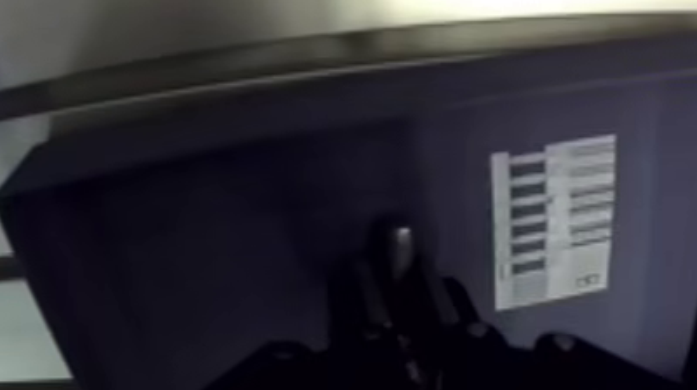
* **depth reading for the white printed label:** 17.9 cm
* **the spot at pixel (229, 286) depth:** 17.9 cm
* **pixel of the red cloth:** Red cloth not found
